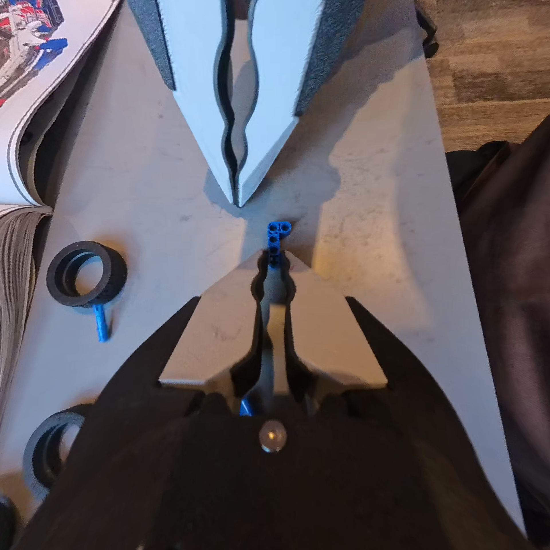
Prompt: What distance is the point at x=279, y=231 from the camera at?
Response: 149 mm.

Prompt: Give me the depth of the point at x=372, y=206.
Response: 159 mm.

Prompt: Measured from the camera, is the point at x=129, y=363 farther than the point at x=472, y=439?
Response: No.

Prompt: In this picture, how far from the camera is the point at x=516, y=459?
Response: 177 mm.

